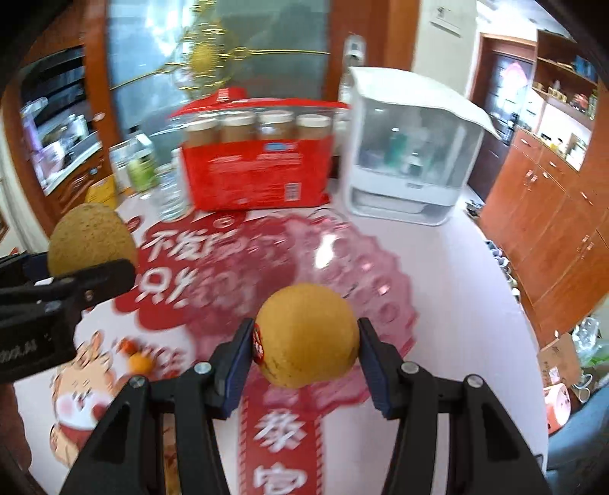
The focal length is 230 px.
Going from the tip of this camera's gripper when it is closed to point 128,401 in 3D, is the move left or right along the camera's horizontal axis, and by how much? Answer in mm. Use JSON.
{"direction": "left", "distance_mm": 59}

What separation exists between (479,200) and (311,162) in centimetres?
253.7

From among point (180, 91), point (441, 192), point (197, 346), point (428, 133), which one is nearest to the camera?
point (197, 346)

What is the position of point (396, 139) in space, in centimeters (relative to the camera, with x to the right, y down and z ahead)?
(15.9, -21.3, 34.3)

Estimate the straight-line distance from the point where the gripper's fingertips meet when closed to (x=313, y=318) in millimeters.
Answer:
37

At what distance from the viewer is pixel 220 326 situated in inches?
11.49

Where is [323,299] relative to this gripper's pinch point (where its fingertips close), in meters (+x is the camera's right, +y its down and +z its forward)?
(0.007, -0.020, -0.026)

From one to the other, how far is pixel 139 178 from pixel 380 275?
22.75 inches

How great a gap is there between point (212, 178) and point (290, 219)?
0.585 feet

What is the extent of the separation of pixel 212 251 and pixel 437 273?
1.329 feet

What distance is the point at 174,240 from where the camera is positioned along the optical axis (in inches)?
15.58

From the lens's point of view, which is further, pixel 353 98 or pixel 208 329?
pixel 353 98

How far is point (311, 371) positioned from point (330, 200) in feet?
1.460

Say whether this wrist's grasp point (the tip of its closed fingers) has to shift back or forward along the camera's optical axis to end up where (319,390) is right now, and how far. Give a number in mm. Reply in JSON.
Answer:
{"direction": "forward", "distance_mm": 72}

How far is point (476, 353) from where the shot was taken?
0.271 metres

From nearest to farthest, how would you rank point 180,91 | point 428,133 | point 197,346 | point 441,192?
point 197,346 < point 428,133 < point 441,192 < point 180,91

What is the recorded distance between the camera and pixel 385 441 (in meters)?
0.201

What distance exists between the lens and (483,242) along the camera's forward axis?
447mm

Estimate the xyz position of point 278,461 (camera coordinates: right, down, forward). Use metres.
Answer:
(-0.029, 0.219, 0.184)

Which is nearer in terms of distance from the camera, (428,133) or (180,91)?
(428,133)

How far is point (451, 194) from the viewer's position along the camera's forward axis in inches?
14.97

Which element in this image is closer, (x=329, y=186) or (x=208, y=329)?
(x=208, y=329)

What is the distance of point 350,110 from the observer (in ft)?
1.161

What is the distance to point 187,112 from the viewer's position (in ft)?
0.988

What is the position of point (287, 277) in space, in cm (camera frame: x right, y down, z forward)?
(-2.6, 2.3, 34.7)

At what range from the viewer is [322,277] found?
1.142 ft

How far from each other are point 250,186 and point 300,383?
38.4 cm
